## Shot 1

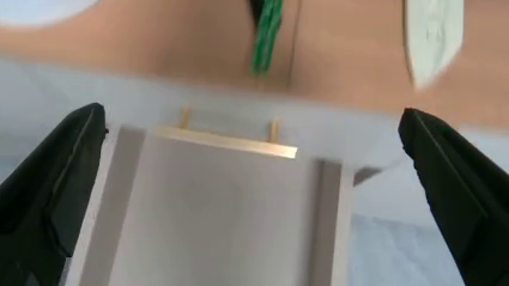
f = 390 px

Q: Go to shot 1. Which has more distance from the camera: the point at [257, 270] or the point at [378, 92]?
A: The point at [257, 270], I'd say.
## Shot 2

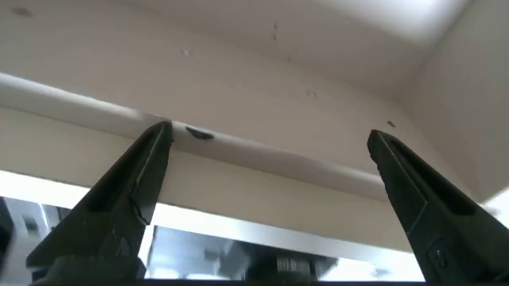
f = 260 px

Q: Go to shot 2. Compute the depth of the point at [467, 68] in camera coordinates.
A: The point at [467, 68] sits about 0.18m away.
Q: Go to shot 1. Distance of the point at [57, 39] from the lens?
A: Depth: 0.29m.
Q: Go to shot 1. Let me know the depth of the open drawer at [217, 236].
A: Somewhere near 0.65m.
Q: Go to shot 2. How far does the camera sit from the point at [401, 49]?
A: 0.23m.
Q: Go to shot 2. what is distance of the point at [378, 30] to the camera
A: Its depth is about 0.22m.
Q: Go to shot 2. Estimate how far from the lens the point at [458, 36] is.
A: Maybe 0.20m.
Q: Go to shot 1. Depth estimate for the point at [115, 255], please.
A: Roughly 0.62m from the viewpoint.
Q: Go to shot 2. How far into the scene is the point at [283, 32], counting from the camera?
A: Somewhere near 0.22m.
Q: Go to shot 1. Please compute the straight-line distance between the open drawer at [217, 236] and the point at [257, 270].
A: Best guess: 0.08m.
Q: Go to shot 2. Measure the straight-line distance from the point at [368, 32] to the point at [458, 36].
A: They're about 0.06m apart.
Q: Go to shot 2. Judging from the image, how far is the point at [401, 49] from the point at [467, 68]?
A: About 0.06m.
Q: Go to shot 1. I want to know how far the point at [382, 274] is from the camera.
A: Its depth is about 0.99m.
